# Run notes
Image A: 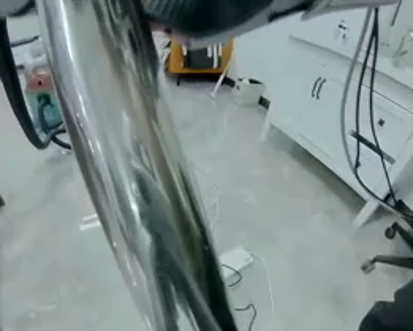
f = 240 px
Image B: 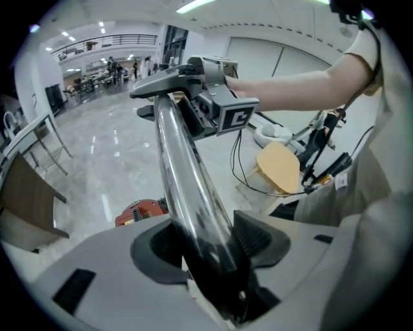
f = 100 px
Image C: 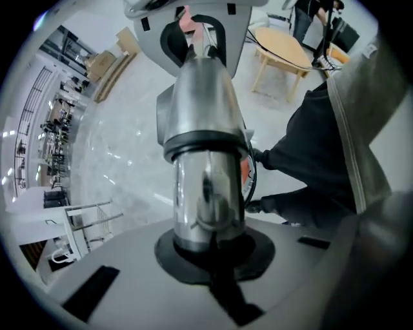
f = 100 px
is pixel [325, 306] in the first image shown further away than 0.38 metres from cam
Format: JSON {"estimate": true}
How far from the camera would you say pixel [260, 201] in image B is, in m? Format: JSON {"estimate_m": 1.05}
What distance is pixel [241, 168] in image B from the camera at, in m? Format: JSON {"estimate_m": 1.38}
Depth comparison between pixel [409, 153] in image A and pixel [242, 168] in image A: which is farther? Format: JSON {"estimate": "pixel [242, 168] in image A"}
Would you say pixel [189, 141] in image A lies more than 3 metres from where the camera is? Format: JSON {"estimate": false}
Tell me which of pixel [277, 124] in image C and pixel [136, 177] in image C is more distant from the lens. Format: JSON {"estimate": "pixel [136, 177] in image C"}
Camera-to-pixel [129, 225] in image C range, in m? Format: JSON {"estimate_m": 1.01}
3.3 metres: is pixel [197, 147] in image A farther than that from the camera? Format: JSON {"estimate": false}
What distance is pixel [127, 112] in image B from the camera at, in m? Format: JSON {"estimate_m": 1.81}
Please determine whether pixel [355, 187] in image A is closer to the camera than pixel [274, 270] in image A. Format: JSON {"estimate": false}
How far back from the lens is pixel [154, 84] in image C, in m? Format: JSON {"estimate_m": 1.16}
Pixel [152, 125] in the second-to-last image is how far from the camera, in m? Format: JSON {"estimate_m": 1.62}
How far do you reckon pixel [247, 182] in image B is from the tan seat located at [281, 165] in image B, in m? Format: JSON {"estimate_m": 0.47}
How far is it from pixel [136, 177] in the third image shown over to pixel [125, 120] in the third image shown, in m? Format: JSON {"estimate_m": 0.98}
